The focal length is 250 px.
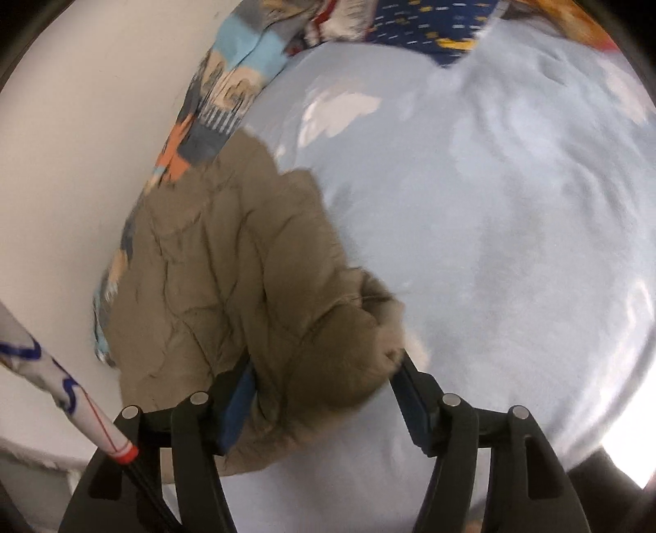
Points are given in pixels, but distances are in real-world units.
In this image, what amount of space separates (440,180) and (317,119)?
0.23 m

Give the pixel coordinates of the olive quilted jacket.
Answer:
(230, 262)

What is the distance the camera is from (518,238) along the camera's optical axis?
0.14m

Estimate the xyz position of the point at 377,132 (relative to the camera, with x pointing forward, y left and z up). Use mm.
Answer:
(242, -60, 168)

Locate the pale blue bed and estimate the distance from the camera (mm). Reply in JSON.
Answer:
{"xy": [512, 229], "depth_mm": 140}

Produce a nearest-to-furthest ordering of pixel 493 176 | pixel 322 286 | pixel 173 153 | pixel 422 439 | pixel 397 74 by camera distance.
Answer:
pixel 422 439 < pixel 322 286 < pixel 493 176 < pixel 397 74 < pixel 173 153

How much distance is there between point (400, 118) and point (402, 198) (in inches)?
4.47

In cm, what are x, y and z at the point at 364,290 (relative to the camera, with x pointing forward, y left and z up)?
(13.2, -2.1, -0.4)

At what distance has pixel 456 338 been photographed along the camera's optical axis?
15.3cm

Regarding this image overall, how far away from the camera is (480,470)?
119 millimetres

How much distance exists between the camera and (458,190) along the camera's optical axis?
172 millimetres

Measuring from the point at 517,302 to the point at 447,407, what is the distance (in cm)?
11.2

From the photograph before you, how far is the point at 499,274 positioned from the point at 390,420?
0.435ft

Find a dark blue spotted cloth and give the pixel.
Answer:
[434, 29]

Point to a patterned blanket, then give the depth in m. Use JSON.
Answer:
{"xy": [221, 102], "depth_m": 0.494}

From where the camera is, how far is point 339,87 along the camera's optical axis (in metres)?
0.32

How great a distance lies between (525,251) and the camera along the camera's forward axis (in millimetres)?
132

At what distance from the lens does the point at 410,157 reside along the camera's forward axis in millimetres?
208

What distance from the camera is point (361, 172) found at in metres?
0.24

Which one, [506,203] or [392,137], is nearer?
[506,203]

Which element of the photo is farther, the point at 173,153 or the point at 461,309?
the point at 173,153
